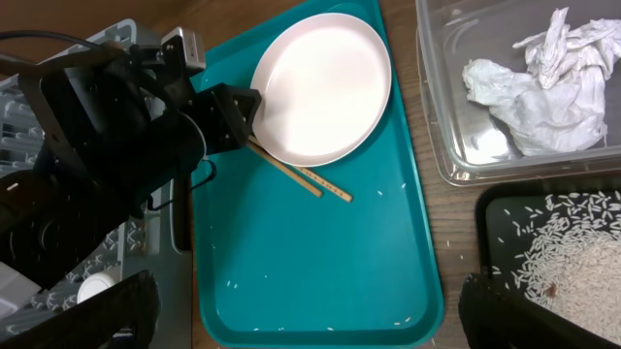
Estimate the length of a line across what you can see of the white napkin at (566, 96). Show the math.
True size ≈ 10.6 cm
Endpoints: (530, 37), (594, 143)
Size in the image = √((594 - 530)² + (143 - 37)²) = 124 px
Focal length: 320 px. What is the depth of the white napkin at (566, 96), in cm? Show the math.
Distance from the camera = focal length × true size / size in the image = 320 × 10.6 / 124 = 27.4 cm
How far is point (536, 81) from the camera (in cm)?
26.7
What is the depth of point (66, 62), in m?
0.223
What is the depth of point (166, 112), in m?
0.307
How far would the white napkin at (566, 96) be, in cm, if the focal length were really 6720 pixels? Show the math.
Distance from the camera = focal length × true size / size in the image = 6720 × 10.6 / 124 = 574.5 cm
